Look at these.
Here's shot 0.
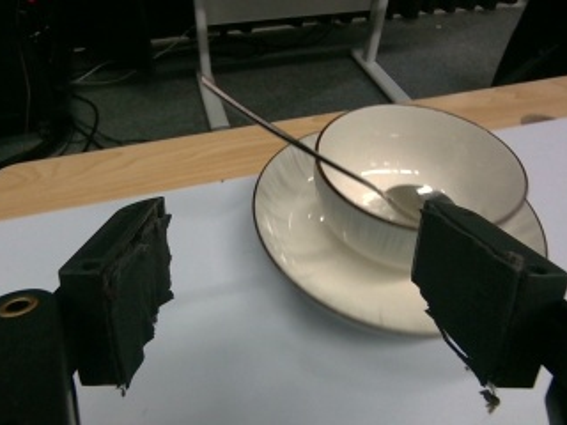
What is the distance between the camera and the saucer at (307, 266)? Approx. 240 millimeters.
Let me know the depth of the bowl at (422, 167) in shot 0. Approx. 264 millimeters.
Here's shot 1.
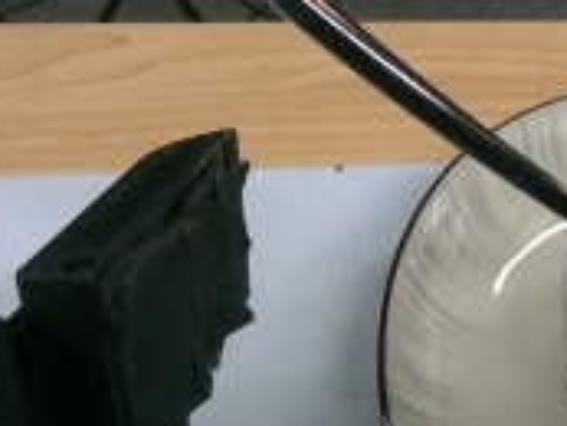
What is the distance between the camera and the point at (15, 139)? Approx. 272 millimeters.
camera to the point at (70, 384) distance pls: Approx. 72 millimeters.
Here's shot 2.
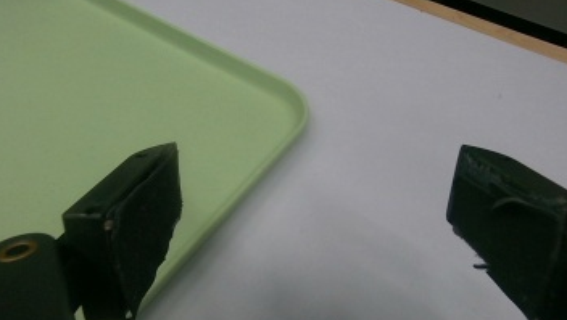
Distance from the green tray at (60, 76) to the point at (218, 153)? Approx. 121 millimeters.
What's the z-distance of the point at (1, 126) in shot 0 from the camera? Approx. 1185 millimeters.
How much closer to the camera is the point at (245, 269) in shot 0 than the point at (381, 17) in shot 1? 975 millimeters.
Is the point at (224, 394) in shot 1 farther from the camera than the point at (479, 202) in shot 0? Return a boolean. False
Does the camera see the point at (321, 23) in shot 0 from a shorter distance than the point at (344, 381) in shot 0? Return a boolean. False
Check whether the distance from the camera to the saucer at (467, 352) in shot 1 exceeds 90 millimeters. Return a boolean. True
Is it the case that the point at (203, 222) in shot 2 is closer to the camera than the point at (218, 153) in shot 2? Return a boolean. True
